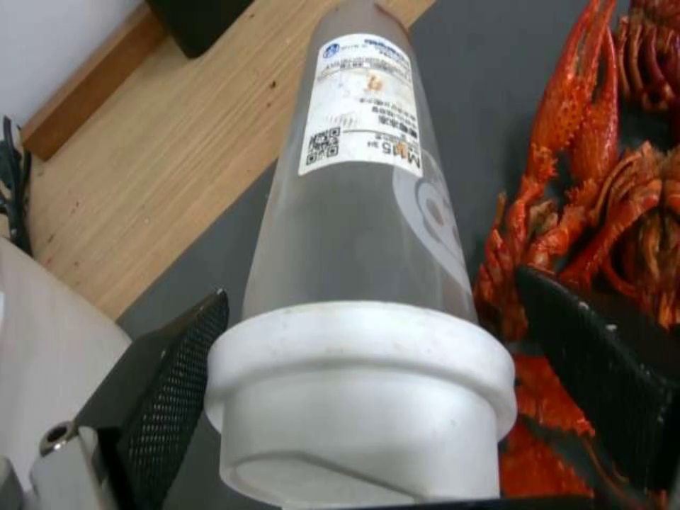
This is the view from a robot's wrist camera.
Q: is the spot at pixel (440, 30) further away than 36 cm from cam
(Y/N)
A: N
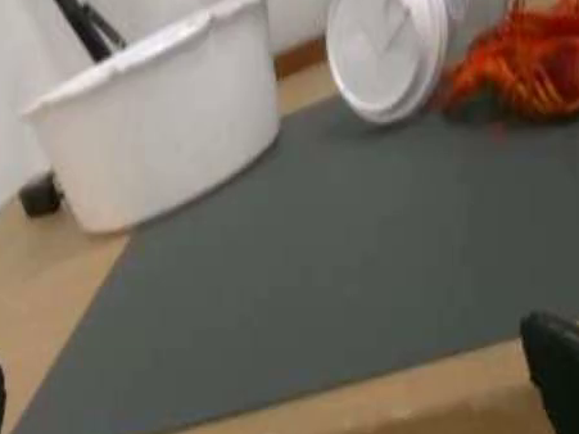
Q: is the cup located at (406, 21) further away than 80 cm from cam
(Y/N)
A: N
